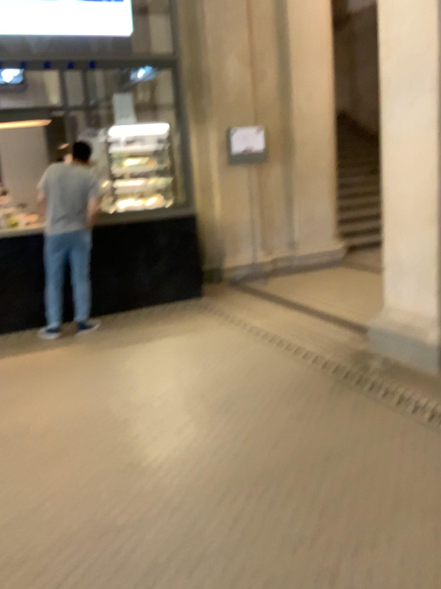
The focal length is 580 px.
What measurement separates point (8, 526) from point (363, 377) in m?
2.31

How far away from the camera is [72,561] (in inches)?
88.0

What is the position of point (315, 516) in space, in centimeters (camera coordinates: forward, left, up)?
(239, -39, -91)

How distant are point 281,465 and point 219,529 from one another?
1.80 feet

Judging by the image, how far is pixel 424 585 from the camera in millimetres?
1970

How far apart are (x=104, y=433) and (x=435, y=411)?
6.11 feet

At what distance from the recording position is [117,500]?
8.59 feet

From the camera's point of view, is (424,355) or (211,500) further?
(424,355)

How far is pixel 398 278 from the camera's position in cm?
408

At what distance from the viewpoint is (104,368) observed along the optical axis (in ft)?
14.3

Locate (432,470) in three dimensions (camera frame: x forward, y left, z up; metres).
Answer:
(2.66, -0.98, -0.81)

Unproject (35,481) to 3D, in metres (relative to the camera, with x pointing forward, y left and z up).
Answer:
(2.83, 0.90, -0.91)

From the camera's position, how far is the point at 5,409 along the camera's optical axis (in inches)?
148

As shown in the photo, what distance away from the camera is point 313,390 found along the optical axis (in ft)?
12.0

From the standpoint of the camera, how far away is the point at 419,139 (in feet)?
12.1

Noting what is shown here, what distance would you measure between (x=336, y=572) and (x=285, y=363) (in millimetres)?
2155

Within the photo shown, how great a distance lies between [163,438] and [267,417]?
61cm

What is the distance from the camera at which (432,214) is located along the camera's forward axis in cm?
369

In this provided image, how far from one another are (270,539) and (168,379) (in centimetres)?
190
